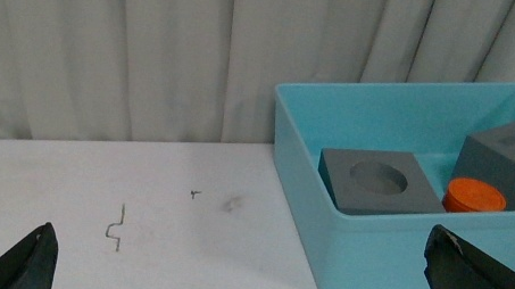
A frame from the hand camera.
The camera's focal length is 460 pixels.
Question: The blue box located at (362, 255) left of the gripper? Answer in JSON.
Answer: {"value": false}

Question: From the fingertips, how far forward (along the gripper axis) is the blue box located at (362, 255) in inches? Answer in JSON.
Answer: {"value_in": 7}

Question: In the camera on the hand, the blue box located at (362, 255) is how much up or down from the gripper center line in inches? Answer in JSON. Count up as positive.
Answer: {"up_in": -8}

